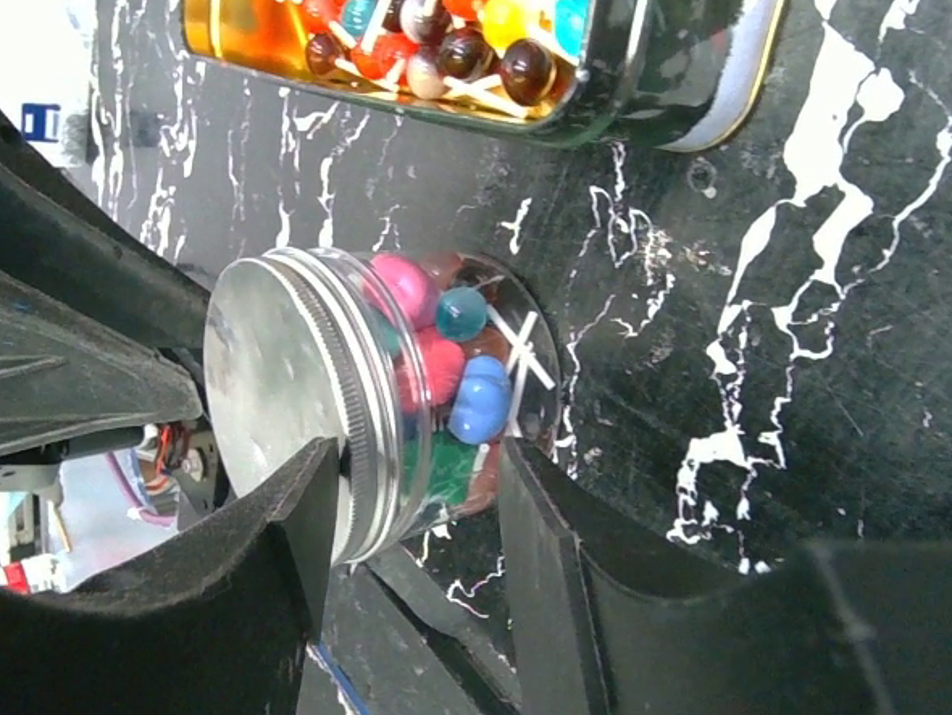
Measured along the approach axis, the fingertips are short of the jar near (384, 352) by 2 cm.
